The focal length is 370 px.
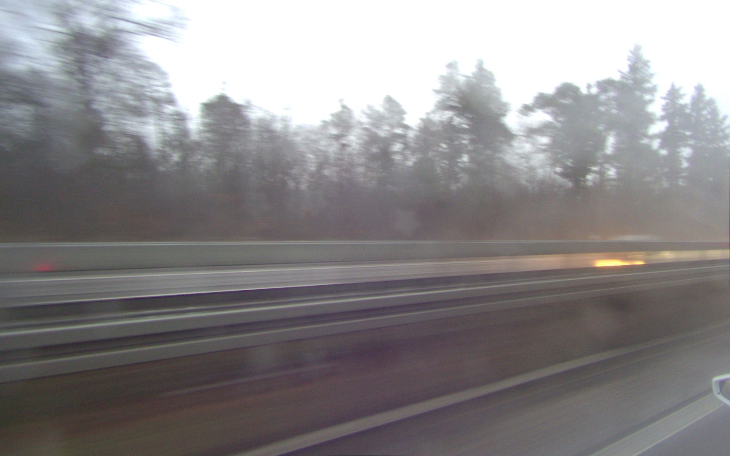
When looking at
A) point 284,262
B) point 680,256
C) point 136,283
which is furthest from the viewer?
point 680,256

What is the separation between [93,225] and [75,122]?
30.7 m

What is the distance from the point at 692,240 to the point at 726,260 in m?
2.92

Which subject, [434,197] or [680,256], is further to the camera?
[434,197]

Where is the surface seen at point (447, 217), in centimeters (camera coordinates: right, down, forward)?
(771, -125, 3630)

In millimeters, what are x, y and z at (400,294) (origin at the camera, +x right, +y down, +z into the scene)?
(334, 638, 3876)

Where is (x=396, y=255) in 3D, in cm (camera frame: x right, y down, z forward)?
(32, 27, 413)

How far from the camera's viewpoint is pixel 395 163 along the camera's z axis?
32.9 metres

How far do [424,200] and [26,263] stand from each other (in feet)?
113

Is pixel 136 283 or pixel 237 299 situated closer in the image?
pixel 136 283

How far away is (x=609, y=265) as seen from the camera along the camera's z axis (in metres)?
7.26

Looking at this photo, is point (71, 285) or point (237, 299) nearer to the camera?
point (71, 285)

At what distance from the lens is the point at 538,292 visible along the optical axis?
5121mm

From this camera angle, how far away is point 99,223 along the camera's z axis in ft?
9.03

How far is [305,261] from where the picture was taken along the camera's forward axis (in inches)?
140

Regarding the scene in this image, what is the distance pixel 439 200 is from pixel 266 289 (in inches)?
1234

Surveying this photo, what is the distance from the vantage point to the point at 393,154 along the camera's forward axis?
106 feet

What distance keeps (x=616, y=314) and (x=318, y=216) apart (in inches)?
1108

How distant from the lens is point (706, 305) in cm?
583

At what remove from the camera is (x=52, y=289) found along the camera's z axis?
259 cm

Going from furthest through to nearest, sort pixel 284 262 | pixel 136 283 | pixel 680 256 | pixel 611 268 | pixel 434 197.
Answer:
1. pixel 434 197
2. pixel 680 256
3. pixel 611 268
4. pixel 284 262
5. pixel 136 283

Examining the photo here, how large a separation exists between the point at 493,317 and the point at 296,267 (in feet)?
10.5

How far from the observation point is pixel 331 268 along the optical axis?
12.2ft
